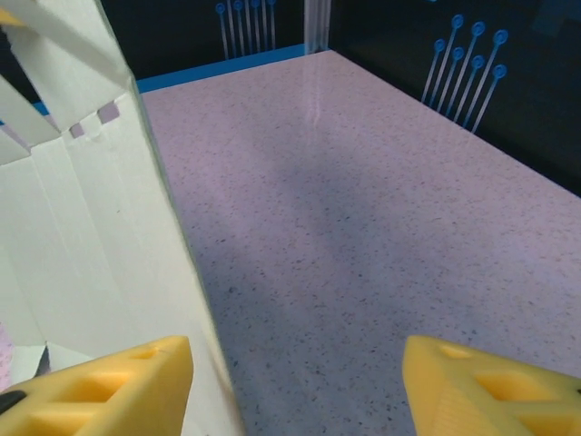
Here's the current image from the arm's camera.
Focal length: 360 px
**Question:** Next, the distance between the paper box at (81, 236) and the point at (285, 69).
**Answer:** Looks like 59.5 cm.

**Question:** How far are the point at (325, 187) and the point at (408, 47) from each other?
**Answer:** That's roughly 34.4 cm.

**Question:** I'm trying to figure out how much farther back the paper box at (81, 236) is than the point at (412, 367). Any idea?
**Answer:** Close to 9.9 cm.

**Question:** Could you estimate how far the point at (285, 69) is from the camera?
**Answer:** Depth: 68.9 cm.

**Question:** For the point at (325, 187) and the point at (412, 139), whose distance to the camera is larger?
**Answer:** The point at (412, 139) is deeper.

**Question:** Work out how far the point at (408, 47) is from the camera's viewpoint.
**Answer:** It's about 60.9 cm away.

